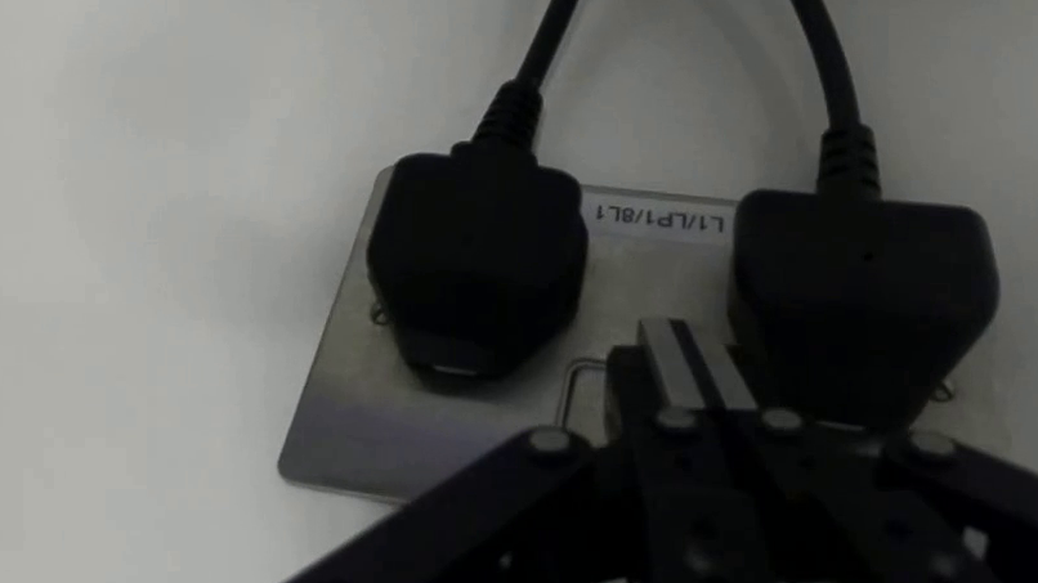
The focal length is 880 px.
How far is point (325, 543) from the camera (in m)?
0.179
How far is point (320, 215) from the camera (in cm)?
22.5
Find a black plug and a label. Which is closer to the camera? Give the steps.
Black plug: pixel (481, 229), depth ≈ 18.9 cm
Label: pixel (635, 216), depth ≈ 21.6 cm
Compare the depths: 18.9 < 21.6
Closer to the camera: black plug
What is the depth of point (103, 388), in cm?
20.3
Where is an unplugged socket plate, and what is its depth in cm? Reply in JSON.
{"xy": [389, 429], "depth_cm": 19.0}
